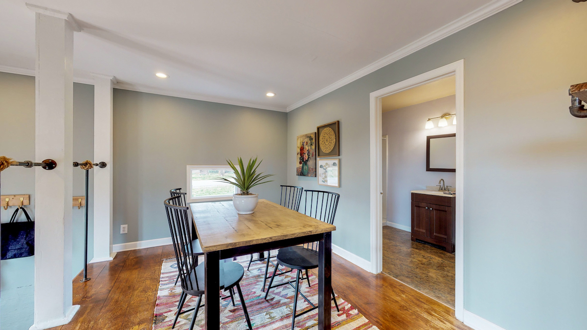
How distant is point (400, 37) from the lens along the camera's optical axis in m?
2.06

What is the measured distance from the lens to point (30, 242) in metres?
2.75

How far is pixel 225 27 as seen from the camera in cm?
192

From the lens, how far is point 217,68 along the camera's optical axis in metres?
2.72

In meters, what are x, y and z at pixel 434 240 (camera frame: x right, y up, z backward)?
(2.19, -1.18, -3.48)

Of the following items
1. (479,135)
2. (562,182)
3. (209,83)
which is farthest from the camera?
(209,83)

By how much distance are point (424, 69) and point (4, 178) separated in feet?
16.0

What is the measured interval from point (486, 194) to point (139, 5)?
9.70ft

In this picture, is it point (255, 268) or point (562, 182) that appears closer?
point (562, 182)

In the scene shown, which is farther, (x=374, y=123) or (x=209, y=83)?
(x=209, y=83)

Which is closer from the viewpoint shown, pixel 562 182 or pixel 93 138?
pixel 562 182

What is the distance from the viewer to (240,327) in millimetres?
1726

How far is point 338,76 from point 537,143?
2093 mm

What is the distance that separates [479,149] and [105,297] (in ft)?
11.5

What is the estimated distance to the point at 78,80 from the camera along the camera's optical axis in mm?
2957

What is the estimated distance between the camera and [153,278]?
2471 mm

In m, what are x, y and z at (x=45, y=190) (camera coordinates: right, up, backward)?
(-1.89, -0.19, -1.71)

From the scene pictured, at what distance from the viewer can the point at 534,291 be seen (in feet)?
4.77

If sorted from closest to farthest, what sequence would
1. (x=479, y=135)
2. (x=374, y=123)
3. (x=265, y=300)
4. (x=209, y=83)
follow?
(x=479, y=135)
(x=265, y=300)
(x=374, y=123)
(x=209, y=83)

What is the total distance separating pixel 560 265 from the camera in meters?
1.36

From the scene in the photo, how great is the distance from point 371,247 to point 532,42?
223cm

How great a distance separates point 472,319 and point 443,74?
2.00 m

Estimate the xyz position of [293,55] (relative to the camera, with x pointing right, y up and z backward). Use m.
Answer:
(0.00, 1.18, -2.42)
